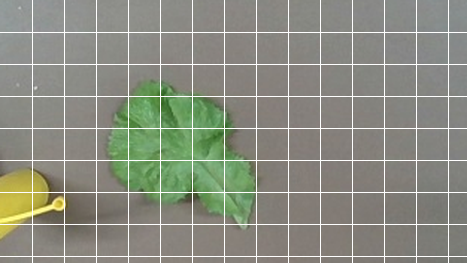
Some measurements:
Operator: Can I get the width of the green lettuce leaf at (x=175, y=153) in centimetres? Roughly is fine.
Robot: The green lettuce leaf at (x=175, y=153): about 14cm.
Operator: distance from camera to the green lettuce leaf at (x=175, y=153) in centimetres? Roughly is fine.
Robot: 56cm.
